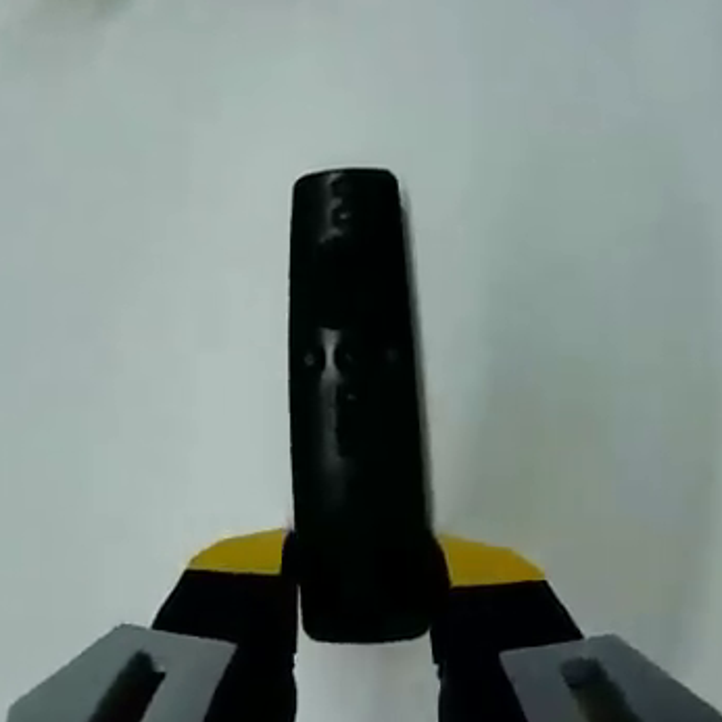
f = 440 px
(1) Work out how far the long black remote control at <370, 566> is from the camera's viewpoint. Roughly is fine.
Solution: About 10 centimeters
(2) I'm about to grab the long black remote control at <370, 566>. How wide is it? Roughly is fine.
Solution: About 4 centimeters
